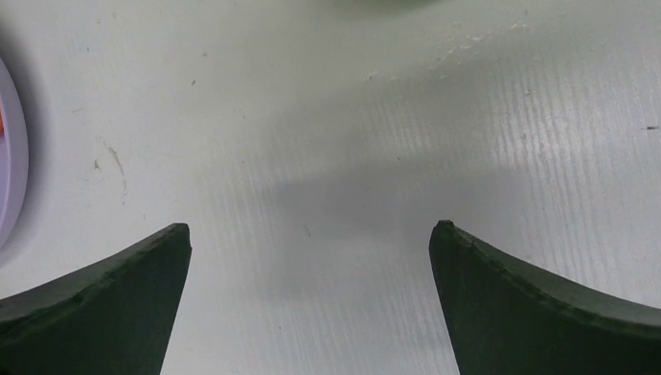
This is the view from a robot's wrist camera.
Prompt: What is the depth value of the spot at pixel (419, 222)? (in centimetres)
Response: 19.9 cm

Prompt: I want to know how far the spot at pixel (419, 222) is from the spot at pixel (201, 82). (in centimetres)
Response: 13.7 cm

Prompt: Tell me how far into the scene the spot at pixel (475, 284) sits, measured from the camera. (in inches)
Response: 4.4 in

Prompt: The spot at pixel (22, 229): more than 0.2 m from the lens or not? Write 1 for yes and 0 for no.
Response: 1

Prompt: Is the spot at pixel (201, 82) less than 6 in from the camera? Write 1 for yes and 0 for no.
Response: 0

